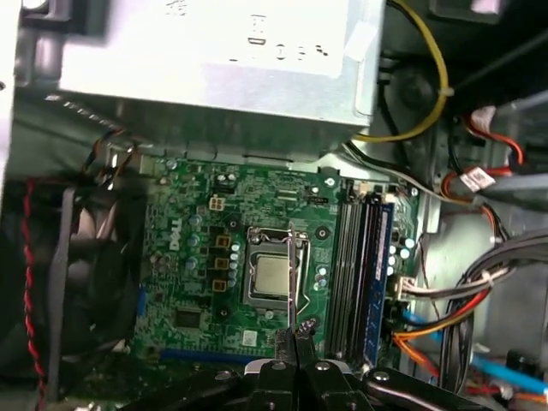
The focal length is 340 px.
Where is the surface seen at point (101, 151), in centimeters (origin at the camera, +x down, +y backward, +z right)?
(-3.6, -20.4, -10.4)

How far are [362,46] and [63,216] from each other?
0.142 m

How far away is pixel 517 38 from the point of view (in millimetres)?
220

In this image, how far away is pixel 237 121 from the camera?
161 millimetres

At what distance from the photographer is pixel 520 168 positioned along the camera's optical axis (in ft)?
0.700

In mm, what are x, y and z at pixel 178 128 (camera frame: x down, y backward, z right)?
(-47, -198, -55)

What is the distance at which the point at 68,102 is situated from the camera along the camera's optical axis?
15.3 centimetres

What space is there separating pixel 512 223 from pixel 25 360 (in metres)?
0.304

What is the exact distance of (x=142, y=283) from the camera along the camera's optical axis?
279 mm

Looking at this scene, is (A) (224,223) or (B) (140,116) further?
(A) (224,223)

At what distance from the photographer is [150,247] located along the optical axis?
282mm

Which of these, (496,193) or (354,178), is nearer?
(496,193)

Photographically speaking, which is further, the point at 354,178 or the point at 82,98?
the point at 354,178

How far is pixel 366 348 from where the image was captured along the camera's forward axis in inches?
10.81

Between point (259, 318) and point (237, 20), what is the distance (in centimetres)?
22.5

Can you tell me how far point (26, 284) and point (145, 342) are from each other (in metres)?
0.170

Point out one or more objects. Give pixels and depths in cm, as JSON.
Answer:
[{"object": "motherboard", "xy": [189, 283], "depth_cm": 28.3}, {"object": "processor", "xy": [271, 276], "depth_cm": 27.9}]

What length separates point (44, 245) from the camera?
5.40 inches
